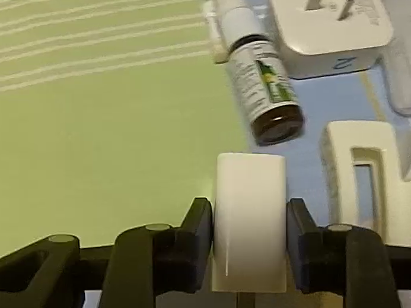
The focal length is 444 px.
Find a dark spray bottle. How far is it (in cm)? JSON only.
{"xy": [262, 80], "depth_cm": 19.4}
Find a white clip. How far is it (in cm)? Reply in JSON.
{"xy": [380, 181], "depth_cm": 18.1}
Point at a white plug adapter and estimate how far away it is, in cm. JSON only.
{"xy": [330, 21], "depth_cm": 20.9}
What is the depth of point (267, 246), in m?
0.138
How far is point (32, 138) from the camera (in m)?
0.193
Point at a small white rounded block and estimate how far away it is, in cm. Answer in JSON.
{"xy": [250, 199], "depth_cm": 14.3}
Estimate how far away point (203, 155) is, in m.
0.201
